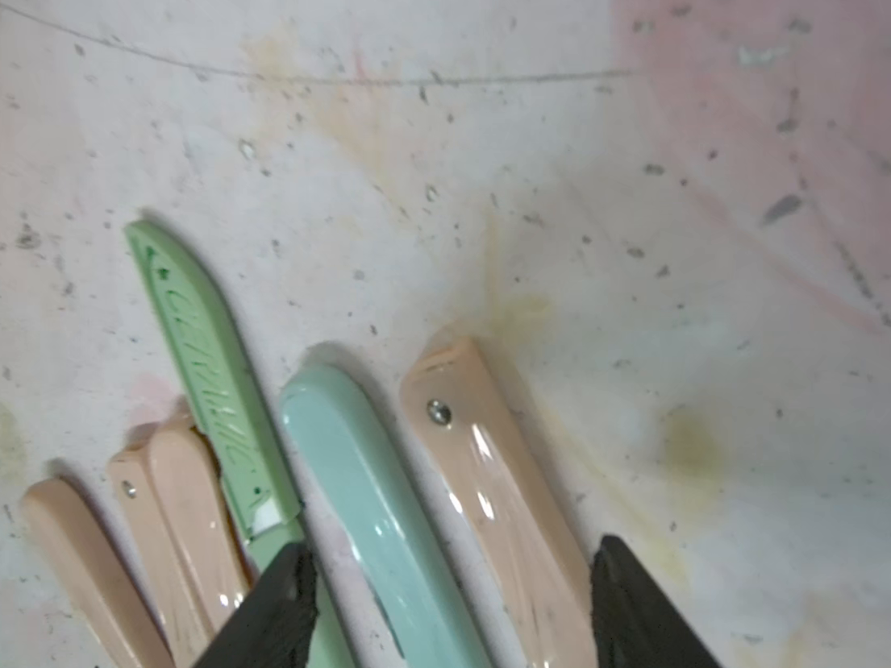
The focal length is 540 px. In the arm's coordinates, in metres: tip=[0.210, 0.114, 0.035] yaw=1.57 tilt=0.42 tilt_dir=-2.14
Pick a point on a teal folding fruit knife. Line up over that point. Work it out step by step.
Teal folding fruit knife: at (332, 425)
Going straight down, the gripper lands at: (490, 485)
Offset right in the picture ≈ -0.037 m
Offset up in the picture ≈ 0.007 m
Picture right, in the arm's axes = (cos(yaw), sin(yaw)) = (cos(1.57), sin(1.57)) = (0.001, 1.000)
Picture up, in the arm's axes = (-sin(yaw), cos(yaw)) = (-1.000, 0.001)
Move = offset right · picture right + offset up · picture up = -0.037 · (0.001, 1.000) + 0.007 · (-1.000, 0.001) = (-0.007, -0.037) m
Target = tip + move = (0.210, 0.114) + (-0.007, -0.037) = (0.203, 0.077) m
Length of the move = √((-0.007)² + (-0.037)²) = 0.038 m
Lined up before the move (within 0.02 m)? 0.038 ≥ 0.02, so no
